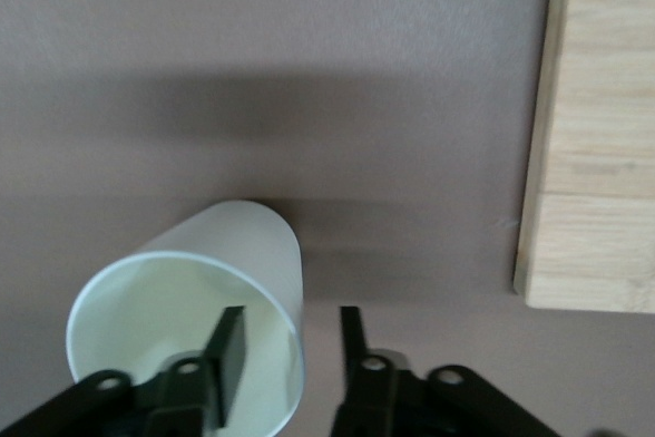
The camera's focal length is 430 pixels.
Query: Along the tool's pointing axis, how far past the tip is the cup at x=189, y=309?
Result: approx. 2.5 centimetres
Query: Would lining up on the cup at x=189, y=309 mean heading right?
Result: no
